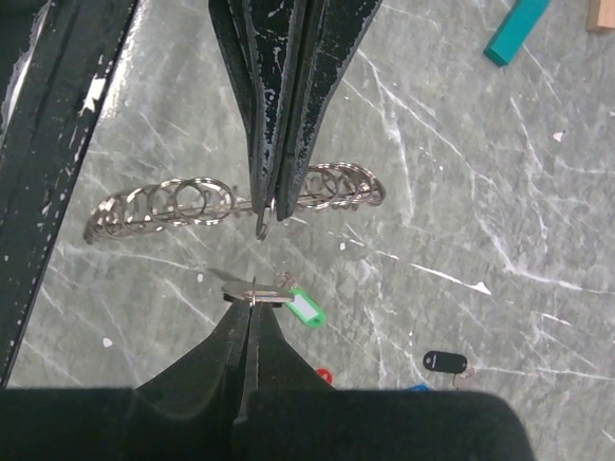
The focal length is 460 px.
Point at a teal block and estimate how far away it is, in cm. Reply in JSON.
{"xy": [511, 34], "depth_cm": 44.4}
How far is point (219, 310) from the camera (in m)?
0.447
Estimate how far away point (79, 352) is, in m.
0.431
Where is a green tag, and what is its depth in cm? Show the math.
Location: (302, 307)
Endpoints: (295, 298), (321, 325)
Apparent size = sqrt((321 - 295)^2 + (325 - 298)^2) = 37 px
True size ≈ 3.9 cm
Distance = focal length * true size / apparent size = 460 * 3.9 / 37 = 48.5 cm
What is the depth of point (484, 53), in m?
0.454
